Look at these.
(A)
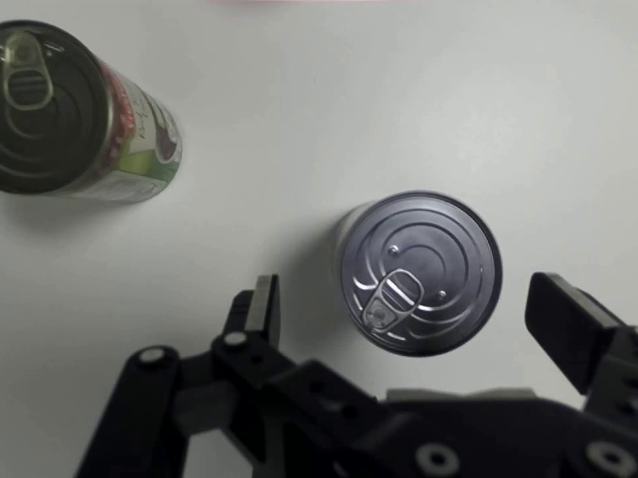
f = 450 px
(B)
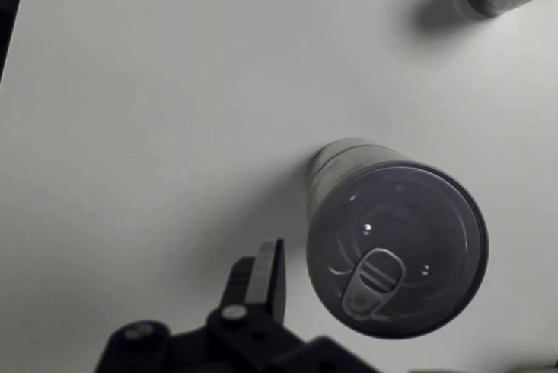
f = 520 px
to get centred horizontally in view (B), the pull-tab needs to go left.
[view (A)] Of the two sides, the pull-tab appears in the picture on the left.
